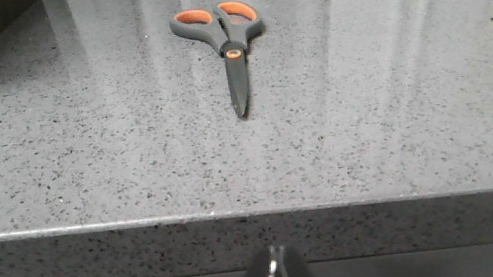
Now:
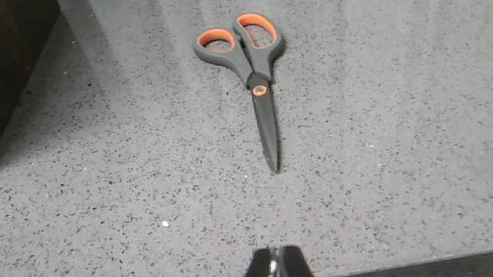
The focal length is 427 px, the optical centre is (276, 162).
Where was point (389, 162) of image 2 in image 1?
[367, 116]
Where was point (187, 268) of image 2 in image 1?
[127, 196]
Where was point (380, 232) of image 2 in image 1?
[354, 171]
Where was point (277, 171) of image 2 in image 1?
[244, 119]
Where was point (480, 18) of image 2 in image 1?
[459, 18]
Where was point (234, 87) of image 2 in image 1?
[207, 56]
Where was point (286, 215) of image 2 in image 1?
[249, 154]
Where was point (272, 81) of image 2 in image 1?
[248, 52]
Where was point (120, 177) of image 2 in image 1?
[67, 118]
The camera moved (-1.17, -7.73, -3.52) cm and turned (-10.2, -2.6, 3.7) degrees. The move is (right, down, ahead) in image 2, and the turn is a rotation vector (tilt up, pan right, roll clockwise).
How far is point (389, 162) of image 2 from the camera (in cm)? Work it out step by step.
Match in image 1: (367, 116)
Lens distortion: small
Without the rotation = (367, 116) rotated by (10.2, 2.6, -3.7) degrees = (385, 29)
Shift in y = 29 - 162 = -133 px
Pixels from centre = 29 - 162 = -133 px
Depth = (focal length · move down - pixels from centre · move ahead) / shift = (427 · (-7.73) - (-133) · (-3.52)) / (-133) = (-3300.71 - 468.16) / (-133) = -3768.87 / (-133) = 28.3 cm
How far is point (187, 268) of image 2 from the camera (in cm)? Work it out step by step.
Match in image 1: (127, 196)
Lens distortion: small
Without the rotation = (127, 196) rotated by (10.2, 2.6, -3.7) degrees = (148, 129)
Shift in y = 129 - 268 = -139 px
Pixels from centre = 129 - 162 = -33 px
Depth = (focal length · move down - pixels from centre · move ahead) / shift = (427 · (-7.73) - (-33) · (-3.52)) / (-139) = (-3300.71 - 116.16) / (-139) = -3416.87 / (-139) = 24.6 cm
